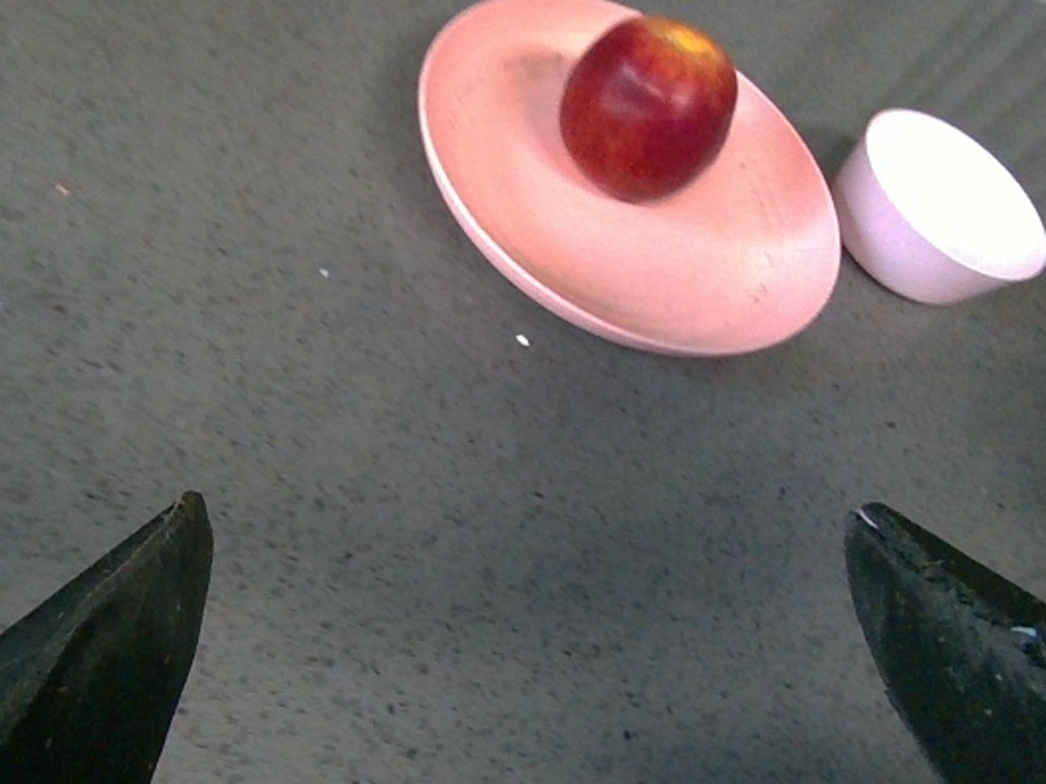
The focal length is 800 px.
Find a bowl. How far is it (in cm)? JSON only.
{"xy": [947, 221], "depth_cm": 46.3}
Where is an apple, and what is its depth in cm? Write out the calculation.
Position in the image: (652, 92)
Endpoints: (582, 171), (714, 39)
Size in pixels = sqrt((714 - 582)**2 + (171 - 39)**2) = 187 px
Real size ~ 8.2 cm
Depth = focal length * real size / size in pixels = 800 * 8.2 / 187 = 35.1 cm
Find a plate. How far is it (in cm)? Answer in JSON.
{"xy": [721, 268], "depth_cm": 39.0}
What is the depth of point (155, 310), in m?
0.284
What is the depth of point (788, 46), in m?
0.535
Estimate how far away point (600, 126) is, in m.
0.356
